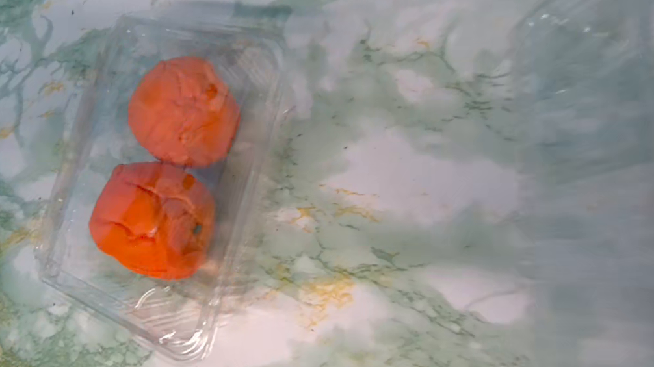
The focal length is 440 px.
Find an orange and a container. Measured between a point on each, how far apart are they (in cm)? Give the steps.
Orange: at (150, 223), depth ≈ 24.8 cm
Container: at (163, 310), depth ≈ 30.2 cm
Gap across the image ≈ 5.8 cm
Depth gap = 30.2 - 24.8 = 5.4 cm
Straight-line distance = √(gap across the image² + depth gap²) = √(5.8² + 5.4²) = 7.9 cm
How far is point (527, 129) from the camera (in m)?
0.232
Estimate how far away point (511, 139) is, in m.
0.234
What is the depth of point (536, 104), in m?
0.232
